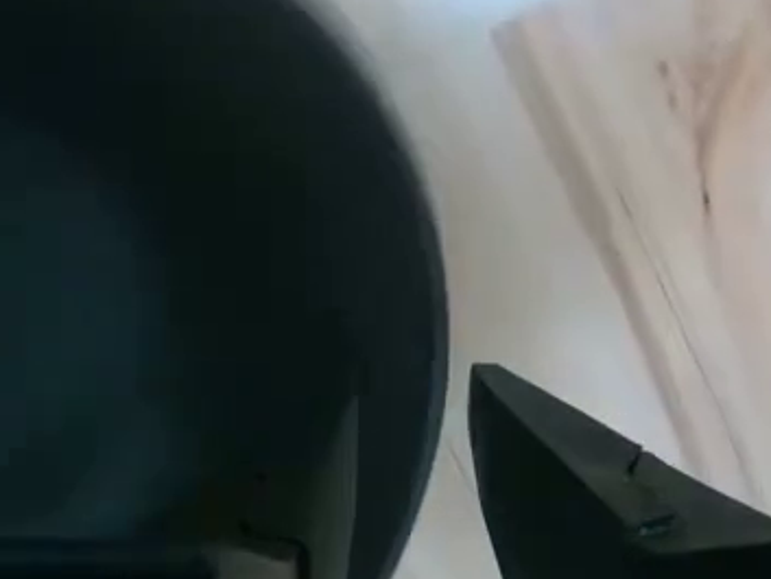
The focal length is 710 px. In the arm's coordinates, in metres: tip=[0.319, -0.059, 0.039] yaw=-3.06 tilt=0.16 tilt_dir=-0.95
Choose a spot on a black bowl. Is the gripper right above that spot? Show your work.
Black bowl: at (46, 272)
Going straight down, the gripper lands at: (409, 303)
Offset right in the image ≈ -0.080 m
Offset up in the image ≈ 0.007 m
Image right, in the arm's axes = (cos(yaw), sin(yaw)) = (cos(-3.06), sin(-3.06)) = (-0.997, -0.082)
Image up, in the arm's axes = (-sin(yaw), cos(yaw)) = (0.082, -0.997)
Move = offset right * image right + offset up * image up = -0.080 * (-0.997, -0.082) + 0.007 * (0.082, -0.997) = (0.080, 0.000) m
Target = tip + move = (0.319, -0.059) + (0.080, 0.000) = (0.399, -0.059) m
Length of the move = sqrt(0.080^2 + 0.000^2) = 0.080 m
Lined up (within 0.02 m)? 0.080 >= 0.02, so no
